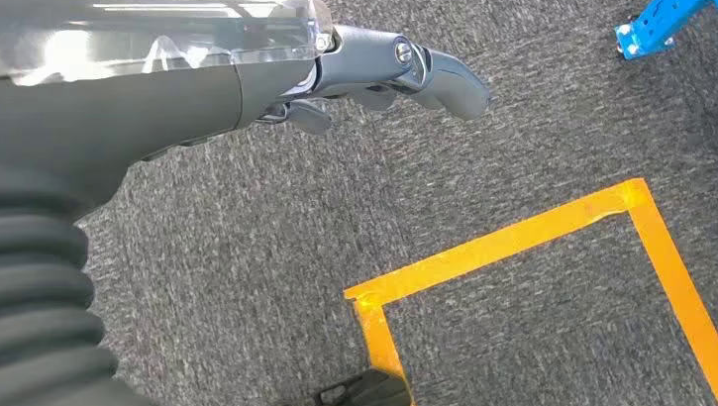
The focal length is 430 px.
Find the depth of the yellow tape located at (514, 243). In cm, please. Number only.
53.9
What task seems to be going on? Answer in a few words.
Unclear; perhaps reaching over the floor
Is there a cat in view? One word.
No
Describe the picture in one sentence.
A grey robotic hand hovers above dark grey carpet marked with an orange-yellow tape outline, with part of a blue object at the top right and a black object at the bottom.
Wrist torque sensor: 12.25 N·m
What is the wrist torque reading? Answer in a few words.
12.25 N·m
